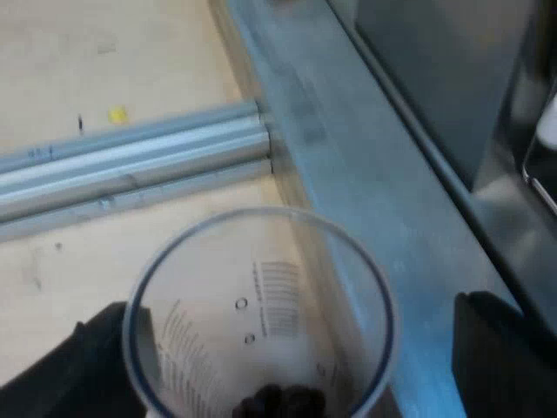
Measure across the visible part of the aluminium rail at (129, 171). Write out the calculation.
Physical size ~ 3.7 cm
Edges: (120, 130), (138, 206)
Size in pixels = sqrt((138 - 120)**2 + (206 - 130)**2) = 78 px
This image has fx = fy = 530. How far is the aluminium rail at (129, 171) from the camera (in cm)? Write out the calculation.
Depth = focal length * physical size / size in pixels = 530 * 3.7 / 78 = 25.1 cm
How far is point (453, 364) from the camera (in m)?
0.121
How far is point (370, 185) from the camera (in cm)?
20.2
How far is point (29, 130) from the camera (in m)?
0.298
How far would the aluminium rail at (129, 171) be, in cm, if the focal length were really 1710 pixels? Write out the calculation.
Depth = focal length * physical size / size in pixels = 1710 * 3.7 / 78 = 81.1 cm
